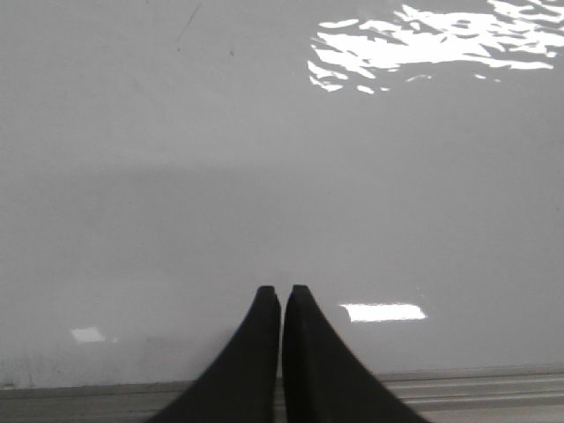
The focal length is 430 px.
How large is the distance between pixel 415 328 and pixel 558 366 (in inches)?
1.79

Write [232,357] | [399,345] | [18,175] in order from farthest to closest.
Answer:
[18,175] > [399,345] > [232,357]

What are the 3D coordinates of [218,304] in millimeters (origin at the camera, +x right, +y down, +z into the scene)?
(-22, 39, 154)

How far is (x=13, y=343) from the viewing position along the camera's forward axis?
0.518 ft

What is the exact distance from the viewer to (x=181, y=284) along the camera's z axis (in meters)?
0.16

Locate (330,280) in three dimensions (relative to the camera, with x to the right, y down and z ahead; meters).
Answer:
(0.017, 0.030, 0.152)

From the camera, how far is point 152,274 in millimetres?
158

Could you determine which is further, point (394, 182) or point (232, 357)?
point (394, 182)

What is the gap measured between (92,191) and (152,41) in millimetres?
62

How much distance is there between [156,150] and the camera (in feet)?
0.54

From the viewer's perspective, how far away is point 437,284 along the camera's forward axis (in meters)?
0.15

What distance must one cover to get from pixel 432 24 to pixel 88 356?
0.17 metres

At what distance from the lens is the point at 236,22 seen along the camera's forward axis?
0.17 m

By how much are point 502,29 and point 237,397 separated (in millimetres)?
155

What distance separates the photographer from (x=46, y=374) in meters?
0.15

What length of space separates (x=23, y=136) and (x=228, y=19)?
0.297ft

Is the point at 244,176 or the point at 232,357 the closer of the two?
the point at 232,357

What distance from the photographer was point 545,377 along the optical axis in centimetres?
14.0

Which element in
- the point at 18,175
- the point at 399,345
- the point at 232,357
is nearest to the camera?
the point at 232,357

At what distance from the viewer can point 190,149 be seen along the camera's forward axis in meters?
0.16

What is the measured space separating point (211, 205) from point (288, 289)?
1.63 inches

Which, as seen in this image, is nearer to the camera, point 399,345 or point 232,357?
point 232,357

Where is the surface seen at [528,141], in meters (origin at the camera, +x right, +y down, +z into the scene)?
(0.085, -0.018, 0.152)
